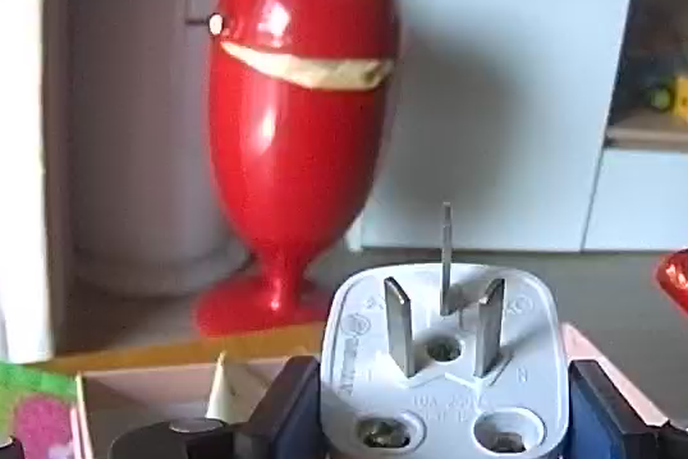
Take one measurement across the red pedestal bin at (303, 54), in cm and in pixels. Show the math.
True size ≈ 23.1 cm
Edge pixels: (208, 87), (385, 96)
Apparent size = √((385 - 208)² + (96 - 87)²) = 177 px
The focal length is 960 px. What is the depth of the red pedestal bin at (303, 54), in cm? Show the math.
Depth = focal length × true size / apparent size = 960 × 23.1 / 177 = 125.3 cm
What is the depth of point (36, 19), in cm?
106.4
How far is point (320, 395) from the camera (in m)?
0.130
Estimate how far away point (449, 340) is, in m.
0.140
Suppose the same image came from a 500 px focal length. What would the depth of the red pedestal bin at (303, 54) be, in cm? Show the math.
Depth = focal length × true size / apparent size = 500 × 23.1 / 177 = 65.3 cm
